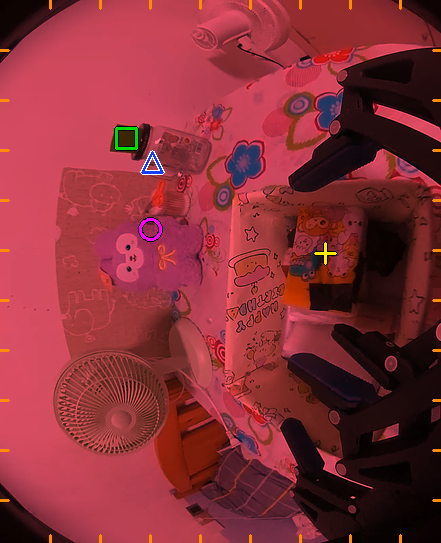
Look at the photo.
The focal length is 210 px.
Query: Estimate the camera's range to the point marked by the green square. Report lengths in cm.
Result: 26.1
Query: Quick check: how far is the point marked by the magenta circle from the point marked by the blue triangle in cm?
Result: 12.6
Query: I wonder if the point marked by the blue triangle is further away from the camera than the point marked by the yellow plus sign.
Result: Yes.
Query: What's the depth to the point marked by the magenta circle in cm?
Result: 35.7
